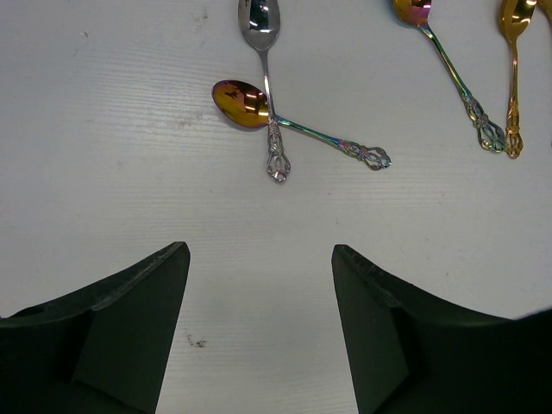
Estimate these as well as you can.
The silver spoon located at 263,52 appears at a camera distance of 11.1 inches.
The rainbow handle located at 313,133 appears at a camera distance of 11.3 inches.
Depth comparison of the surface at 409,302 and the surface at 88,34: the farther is the surface at 88,34.
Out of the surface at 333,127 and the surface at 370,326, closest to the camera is the surface at 370,326.
